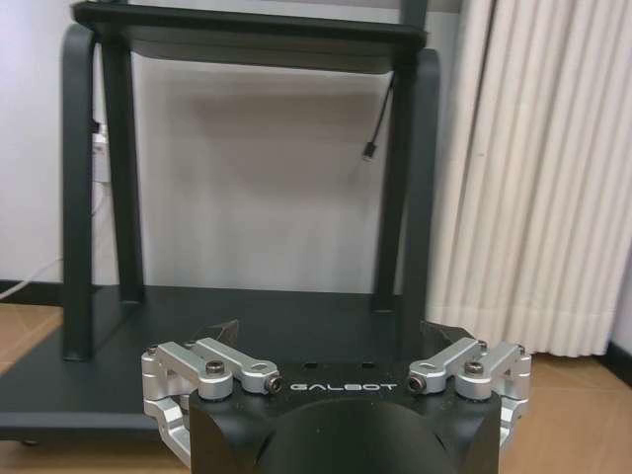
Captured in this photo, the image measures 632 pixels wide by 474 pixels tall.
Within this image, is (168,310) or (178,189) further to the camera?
(178,189)

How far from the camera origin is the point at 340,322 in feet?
2.456

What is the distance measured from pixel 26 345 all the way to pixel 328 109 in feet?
2.545

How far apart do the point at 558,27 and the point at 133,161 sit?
78.3 centimetres

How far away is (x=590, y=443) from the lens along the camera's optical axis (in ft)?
1.980

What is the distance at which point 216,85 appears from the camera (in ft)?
2.608

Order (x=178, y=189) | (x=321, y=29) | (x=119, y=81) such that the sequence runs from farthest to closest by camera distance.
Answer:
1. (x=178, y=189)
2. (x=119, y=81)
3. (x=321, y=29)

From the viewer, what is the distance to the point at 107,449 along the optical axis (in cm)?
53.4

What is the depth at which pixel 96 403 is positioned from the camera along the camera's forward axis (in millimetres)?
505

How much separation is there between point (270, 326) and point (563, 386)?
22.80 inches

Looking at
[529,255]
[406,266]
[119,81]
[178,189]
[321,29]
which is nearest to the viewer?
[321,29]

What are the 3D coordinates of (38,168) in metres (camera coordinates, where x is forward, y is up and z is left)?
(0.845, 0.156, 0.598)

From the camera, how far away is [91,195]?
1.852 feet

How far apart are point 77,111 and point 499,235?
73.8cm

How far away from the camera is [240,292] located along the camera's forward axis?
0.859m

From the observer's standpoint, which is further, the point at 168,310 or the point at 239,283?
the point at 239,283

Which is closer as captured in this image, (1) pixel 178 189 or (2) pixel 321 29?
(2) pixel 321 29

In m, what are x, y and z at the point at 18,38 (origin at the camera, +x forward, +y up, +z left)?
(0.775, 0.405, 0.586)

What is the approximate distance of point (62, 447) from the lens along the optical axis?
53.3cm

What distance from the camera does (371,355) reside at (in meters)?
0.644

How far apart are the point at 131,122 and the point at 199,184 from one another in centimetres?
19.3

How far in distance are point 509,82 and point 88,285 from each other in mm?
761

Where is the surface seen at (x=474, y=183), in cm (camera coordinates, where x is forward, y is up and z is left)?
(71.1, 10.3, -30.4)
